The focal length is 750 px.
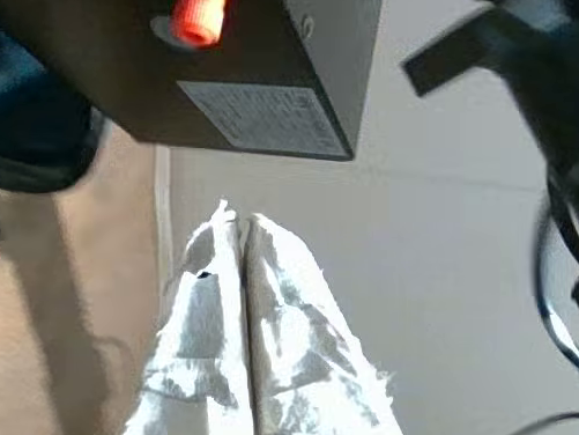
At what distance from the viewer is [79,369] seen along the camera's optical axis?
2.603 ft

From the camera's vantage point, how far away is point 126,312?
35.72 inches

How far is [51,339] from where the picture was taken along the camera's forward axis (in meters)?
0.73

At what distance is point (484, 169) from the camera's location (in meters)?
0.93

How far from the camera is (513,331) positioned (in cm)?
95.8

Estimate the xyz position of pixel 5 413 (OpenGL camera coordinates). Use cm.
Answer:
(-26.4, -18.2, -65.5)

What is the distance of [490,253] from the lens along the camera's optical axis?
37.25 inches

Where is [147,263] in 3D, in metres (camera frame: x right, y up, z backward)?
(-0.187, -0.059, -0.961)

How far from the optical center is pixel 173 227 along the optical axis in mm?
1037

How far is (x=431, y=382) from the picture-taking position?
99.7cm
